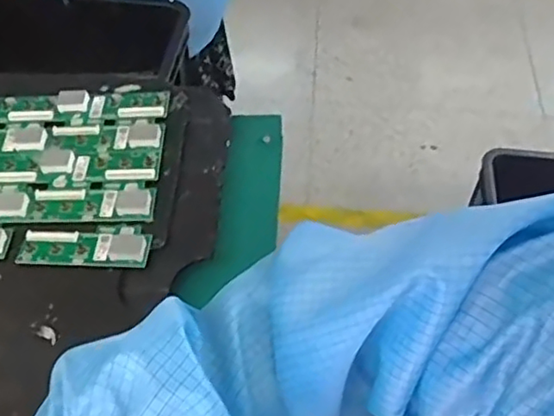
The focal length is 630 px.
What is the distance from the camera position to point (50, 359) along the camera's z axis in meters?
0.430

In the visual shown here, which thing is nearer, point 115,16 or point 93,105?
point 93,105

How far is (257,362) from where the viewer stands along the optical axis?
12.41 inches

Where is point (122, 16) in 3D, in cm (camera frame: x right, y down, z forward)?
(-24.8, -30.6, 99.7)

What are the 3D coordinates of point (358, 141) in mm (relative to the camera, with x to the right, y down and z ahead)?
(201, -164, 1573)

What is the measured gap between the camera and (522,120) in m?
1.657

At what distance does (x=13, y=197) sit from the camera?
50.3cm

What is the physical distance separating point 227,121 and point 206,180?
0.223 feet

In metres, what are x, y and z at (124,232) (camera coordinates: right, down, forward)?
(-0.119, 0.019, 0.483)

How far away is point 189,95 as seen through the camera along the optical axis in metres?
0.565

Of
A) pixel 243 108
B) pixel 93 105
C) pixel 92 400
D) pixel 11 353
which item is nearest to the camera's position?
pixel 92 400

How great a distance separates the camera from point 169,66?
0.923 metres

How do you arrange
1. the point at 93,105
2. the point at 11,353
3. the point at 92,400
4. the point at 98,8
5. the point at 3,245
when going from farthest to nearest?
the point at 98,8 > the point at 93,105 > the point at 3,245 > the point at 11,353 > the point at 92,400

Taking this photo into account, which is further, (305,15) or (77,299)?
(305,15)

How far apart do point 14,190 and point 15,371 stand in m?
0.157

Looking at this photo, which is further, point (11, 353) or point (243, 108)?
point (243, 108)

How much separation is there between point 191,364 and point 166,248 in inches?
8.84

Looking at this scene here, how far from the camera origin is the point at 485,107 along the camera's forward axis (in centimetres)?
165.4

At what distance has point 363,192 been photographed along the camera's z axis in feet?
5.055

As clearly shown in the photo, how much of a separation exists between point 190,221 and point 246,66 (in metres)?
1.469

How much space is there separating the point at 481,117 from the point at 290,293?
1.445 m

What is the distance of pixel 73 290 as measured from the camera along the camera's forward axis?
1.494 feet

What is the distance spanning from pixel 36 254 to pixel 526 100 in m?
1.511
